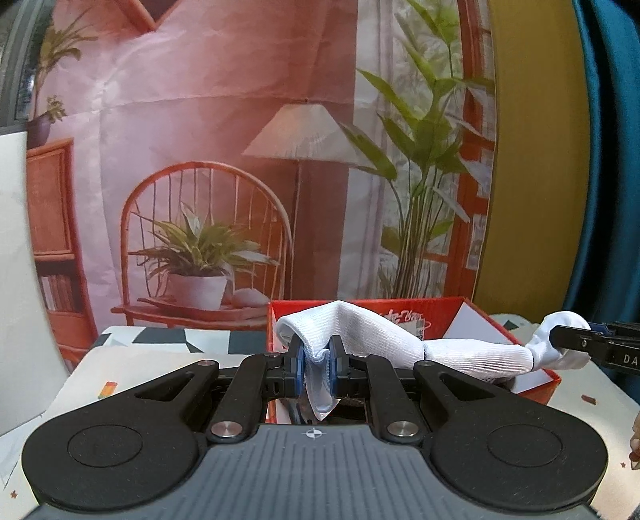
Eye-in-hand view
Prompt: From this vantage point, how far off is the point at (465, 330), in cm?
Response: 41.0

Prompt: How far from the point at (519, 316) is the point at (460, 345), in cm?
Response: 66.1

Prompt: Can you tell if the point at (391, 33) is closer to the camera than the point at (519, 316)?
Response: yes

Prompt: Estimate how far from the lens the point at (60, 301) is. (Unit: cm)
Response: 60.5

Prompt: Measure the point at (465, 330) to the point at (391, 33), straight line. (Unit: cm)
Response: 64.5

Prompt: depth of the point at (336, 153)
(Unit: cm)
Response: 60.0

